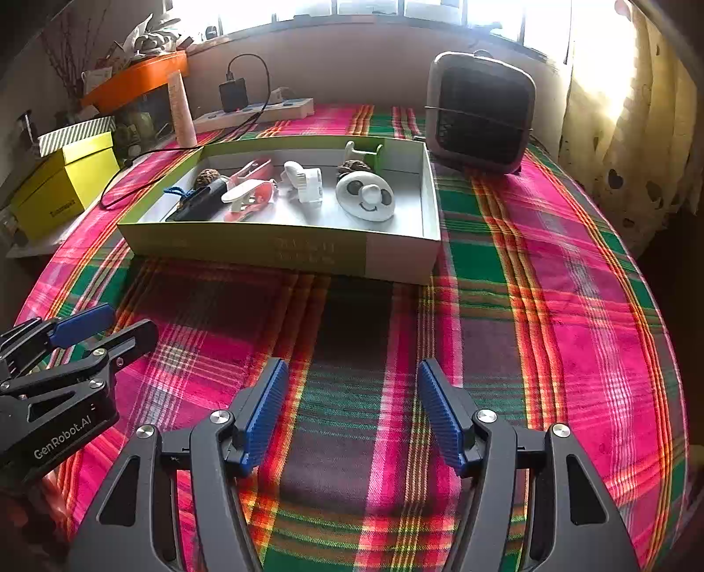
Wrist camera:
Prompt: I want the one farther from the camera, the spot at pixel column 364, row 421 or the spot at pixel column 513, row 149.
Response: spot at pixel column 513, row 149

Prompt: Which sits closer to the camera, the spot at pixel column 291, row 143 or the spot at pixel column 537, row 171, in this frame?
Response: spot at pixel column 291, row 143

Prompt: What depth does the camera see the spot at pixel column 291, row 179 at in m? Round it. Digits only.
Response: 0.20

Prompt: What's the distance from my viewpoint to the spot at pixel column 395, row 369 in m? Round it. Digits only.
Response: 0.13

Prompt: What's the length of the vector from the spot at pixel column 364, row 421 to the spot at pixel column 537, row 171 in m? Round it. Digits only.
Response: 0.39

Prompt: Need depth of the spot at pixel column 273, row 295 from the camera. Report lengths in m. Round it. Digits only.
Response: 0.15

